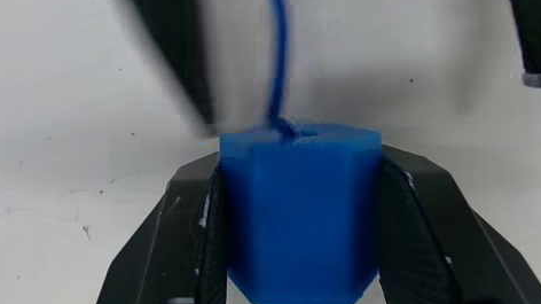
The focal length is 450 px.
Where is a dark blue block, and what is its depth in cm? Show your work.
Position in the image: (300, 233)
Edge pixels: (228, 217), (375, 217)
Span in the image = 375 - 228 = 147 px
Real span ≈ 2.8 cm
Depth = focal length × real span / span in the image = 450 × 2.8 / 147 = 8.6 cm
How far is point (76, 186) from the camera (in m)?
0.115
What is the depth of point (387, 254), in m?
0.080
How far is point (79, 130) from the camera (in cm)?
11.3
